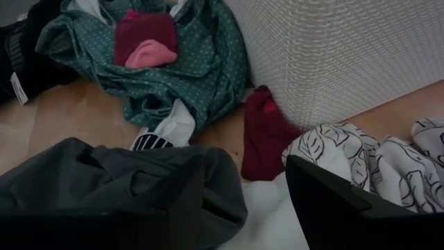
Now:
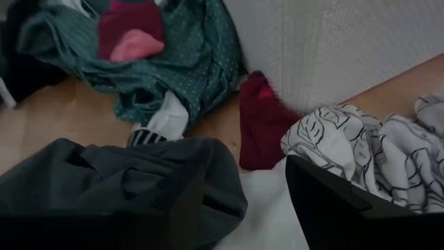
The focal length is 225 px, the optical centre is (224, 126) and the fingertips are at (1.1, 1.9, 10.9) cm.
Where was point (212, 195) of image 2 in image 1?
[214, 201]
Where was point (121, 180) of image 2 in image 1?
[130, 182]
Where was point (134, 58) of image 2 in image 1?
[148, 66]
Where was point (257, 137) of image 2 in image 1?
[259, 149]
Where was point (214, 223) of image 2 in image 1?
[214, 228]
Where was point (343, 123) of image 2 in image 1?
[342, 141]
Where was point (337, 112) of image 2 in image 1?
[337, 130]
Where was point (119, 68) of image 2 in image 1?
[132, 74]
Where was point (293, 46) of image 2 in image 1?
[299, 66]
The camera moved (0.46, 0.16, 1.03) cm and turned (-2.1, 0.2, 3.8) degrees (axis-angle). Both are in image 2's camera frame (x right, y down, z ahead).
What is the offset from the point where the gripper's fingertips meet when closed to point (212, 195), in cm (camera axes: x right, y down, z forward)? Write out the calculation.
Match in image 1: (214, 201)
Lens distortion: small
Without the rotation = (214, 201) rotated by (2.1, -0.2, -3.8) degrees = (218, 192)
Shift in x = 218 − 212 = 6 px, too small to triangulate
Depth ≈ 16.7 cm
Right of the camera = (x − centre x) × depth / focal length = (212 − 224) × 16.7 / 225 = -0.9 cm
Down from the camera = (y − centre y) × depth / focal length = (195 − 126) × 16.7 / 225 = 5.1 cm
Offset = (right, down, depth) − fingertips = (-0.9, 5.1, 16.7) − (1.1, 1.9, 10.9) = (-2.0, 3.2, 5.8) cm
If I closed now, would that point be between the fingertips? no
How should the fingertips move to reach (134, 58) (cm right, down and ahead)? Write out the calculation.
Match in image 1: (148, 66)
Lens distortion: small
Without the rotation = (148, 66) rotated by (2.1, -0.2, -3.8) degrees = (142, 62)
Shift in x = 142 − 134 = 8 px, too small to triangulate
Depth ≈ 24.1 cm
Right of the camera = (x − centre x) × depth / focal length = (134 − 224) × 24.1 / 225 = -9.6 cm
Down from the camera = (y − centre y) × depth / focal length = (58 − 126) × 24.1 / 225 = -7.3 cm
Offset = (right, down, depth) − fingertips = (-9.6, -7.3, 24.1) − (1.1, 1.9, 10.9) = (-10.7, -9.2, 13.2) cm
If I closed now, would that point be between the fingertips? no
